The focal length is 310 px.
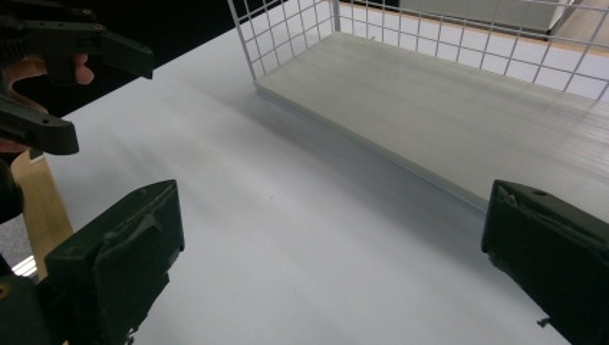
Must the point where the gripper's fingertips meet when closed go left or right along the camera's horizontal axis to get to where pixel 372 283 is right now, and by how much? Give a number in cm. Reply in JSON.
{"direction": "right", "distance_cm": 3.8}

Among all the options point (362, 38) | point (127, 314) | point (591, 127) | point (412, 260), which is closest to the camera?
point (127, 314)

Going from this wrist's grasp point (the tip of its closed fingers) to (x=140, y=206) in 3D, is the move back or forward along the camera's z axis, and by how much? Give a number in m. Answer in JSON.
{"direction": "back", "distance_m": 0.040}

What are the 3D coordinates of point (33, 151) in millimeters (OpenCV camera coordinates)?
(-381, -29, 436)

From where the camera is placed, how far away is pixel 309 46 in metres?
0.42

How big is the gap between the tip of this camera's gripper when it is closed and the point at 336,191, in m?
0.16

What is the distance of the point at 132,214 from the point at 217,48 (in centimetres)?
49.7

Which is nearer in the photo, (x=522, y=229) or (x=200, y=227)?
(x=522, y=229)

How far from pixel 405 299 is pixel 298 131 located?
0.20 metres

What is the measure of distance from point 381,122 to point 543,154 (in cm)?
13.0

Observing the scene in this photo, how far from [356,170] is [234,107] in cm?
18.5

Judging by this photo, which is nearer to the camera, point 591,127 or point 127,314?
point 127,314

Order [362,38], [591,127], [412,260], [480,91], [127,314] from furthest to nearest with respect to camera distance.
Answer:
1. [362,38]
2. [480,91]
3. [591,127]
4. [412,260]
5. [127,314]

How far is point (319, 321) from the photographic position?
0.669ft

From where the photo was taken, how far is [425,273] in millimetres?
212

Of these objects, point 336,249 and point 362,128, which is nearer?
point 336,249

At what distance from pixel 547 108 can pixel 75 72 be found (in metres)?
0.40

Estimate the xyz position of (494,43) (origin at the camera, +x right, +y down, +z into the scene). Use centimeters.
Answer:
(23.1, -15.5, 37.5)

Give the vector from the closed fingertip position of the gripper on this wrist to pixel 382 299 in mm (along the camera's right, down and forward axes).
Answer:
(43, 78, 93)

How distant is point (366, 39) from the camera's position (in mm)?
411

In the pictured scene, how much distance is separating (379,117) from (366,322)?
7.29 inches

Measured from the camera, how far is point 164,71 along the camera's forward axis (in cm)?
48.5

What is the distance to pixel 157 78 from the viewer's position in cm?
47.3

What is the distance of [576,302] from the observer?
6.4 centimetres

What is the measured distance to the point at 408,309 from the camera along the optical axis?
199mm

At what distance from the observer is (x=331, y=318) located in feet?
0.67

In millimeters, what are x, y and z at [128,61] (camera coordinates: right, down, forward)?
(-139, -88, 245)
